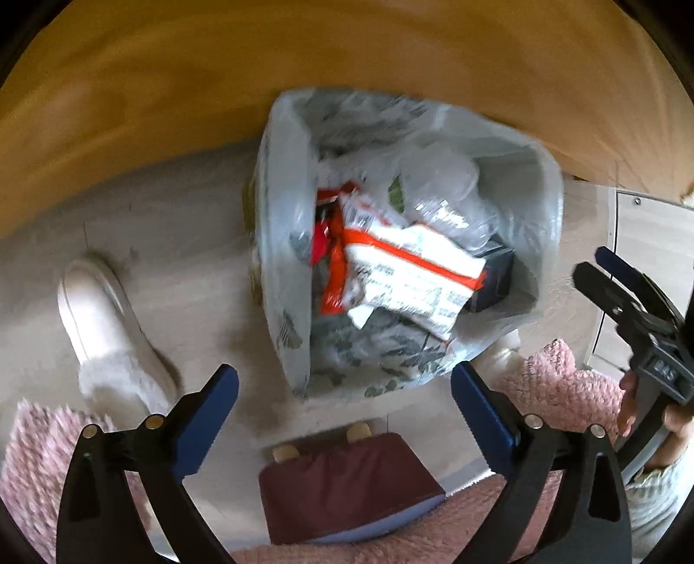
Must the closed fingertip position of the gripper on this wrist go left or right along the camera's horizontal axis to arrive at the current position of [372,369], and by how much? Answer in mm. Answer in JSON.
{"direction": "right", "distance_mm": 23}

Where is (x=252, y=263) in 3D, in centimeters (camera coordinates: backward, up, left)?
(-30.8, 3.4, 11.0)

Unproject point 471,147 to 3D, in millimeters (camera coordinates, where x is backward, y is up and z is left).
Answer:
(-201, 134, -119)

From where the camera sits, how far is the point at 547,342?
0.644m

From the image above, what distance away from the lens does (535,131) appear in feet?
0.527

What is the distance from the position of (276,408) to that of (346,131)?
38.3cm

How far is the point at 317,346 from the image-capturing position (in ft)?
0.731

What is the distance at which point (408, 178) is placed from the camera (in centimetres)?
21.0

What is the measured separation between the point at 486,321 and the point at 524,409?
0.180 m

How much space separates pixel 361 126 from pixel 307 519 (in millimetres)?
406

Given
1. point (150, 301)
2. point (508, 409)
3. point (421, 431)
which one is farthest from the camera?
point (421, 431)

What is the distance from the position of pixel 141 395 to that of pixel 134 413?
2.9cm

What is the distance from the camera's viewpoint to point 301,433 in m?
0.411

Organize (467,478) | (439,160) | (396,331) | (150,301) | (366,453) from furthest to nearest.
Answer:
(467,478) → (366,453) → (150,301) → (396,331) → (439,160)

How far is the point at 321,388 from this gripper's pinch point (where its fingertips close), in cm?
5.5

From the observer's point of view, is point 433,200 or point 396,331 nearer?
point 433,200

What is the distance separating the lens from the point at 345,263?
0.546 ft

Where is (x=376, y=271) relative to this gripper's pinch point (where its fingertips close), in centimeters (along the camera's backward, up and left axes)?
(-1.9, 4.6, -1.9)

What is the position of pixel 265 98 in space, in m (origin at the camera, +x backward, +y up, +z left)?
(-0.115, 0.107, 0.043)

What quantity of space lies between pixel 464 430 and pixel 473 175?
649 millimetres

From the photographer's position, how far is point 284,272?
0.136 metres

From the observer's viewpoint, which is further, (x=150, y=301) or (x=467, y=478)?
(x=467, y=478)

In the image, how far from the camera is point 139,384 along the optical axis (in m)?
0.209

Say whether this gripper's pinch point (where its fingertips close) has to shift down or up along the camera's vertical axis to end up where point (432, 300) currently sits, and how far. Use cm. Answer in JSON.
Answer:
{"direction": "up", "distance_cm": 2.9}

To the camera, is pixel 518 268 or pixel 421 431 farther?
pixel 421 431

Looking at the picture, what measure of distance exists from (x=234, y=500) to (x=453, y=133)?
0.707 m

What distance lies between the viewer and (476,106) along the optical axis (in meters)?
0.132
